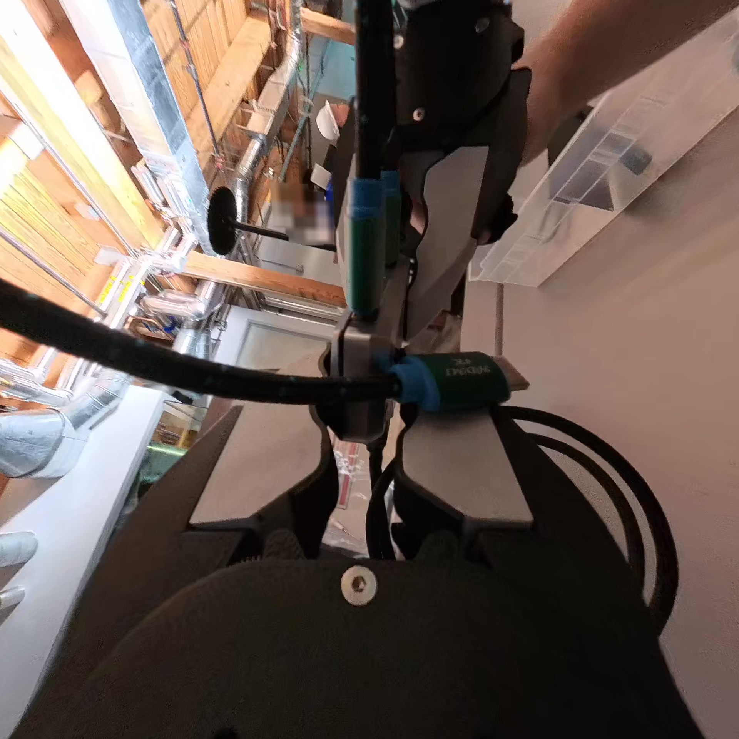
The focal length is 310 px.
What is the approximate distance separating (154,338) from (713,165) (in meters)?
4.608

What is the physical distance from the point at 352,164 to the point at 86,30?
290.9 centimetres

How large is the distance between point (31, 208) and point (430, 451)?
140.75 inches

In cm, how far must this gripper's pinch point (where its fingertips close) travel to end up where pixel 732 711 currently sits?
28.2

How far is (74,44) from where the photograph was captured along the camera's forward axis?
2165mm

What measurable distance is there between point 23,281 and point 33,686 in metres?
2.731

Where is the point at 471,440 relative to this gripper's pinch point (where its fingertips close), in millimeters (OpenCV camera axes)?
(28, 27, -62)

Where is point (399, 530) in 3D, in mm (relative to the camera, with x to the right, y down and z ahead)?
(20, 108, 207)

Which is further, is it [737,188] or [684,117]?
[684,117]

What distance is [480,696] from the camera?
0.039 metres

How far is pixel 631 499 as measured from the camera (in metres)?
0.250

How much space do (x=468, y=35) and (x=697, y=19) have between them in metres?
0.119

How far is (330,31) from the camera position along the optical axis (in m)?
4.656

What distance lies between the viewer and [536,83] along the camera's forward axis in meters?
0.178

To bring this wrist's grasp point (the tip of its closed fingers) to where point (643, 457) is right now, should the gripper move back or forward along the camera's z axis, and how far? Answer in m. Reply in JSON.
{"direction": "forward", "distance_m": 0.106}

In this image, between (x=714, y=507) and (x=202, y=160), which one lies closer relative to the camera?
(x=714, y=507)

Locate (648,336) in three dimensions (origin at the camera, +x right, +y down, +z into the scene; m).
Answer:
(0.243, -0.029, 0.270)

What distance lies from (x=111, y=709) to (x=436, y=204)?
0.568ft

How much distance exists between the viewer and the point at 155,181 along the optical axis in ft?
8.621

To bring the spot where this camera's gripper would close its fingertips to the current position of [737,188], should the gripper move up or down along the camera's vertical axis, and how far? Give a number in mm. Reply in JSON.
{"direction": "up", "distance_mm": 125}

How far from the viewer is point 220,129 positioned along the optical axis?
12.574 feet

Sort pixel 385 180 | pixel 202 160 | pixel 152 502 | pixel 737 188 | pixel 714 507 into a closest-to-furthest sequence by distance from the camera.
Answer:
pixel 152 502, pixel 385 180, pixel 714 507, pixel 737 188, pixel 202 160

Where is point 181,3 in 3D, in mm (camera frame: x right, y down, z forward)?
(-1847, -3586, 3039)

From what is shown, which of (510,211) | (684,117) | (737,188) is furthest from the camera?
(684,117)

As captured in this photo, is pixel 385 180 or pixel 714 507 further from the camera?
pixel 714 507

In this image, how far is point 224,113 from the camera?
389.1 cm

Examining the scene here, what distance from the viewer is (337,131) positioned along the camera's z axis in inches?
95.64
